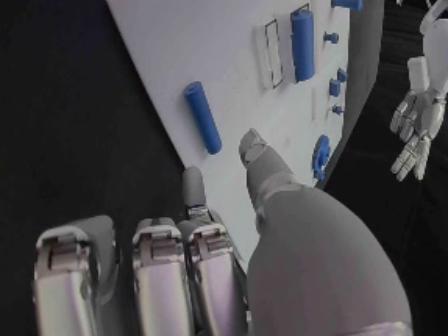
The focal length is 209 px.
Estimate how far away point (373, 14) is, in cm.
45.2
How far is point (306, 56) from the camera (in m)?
0.206
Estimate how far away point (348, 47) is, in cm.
37.4
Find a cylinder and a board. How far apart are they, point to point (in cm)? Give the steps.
Cylinder: pixel (205, 115), depth ~ 14.9 cm
Board: pixel (199, 11), depth ~ 12.9 cm
Difference in the image plane ~ 6.1 cm
Depth difference = 14.9 - 12.9 = 2.0 cm
Straight-line distance = sqrt(difference in the image plane**2 + depth difference**2) = sqrt(6.1**2 + 2.0**2) = 6.4 cm
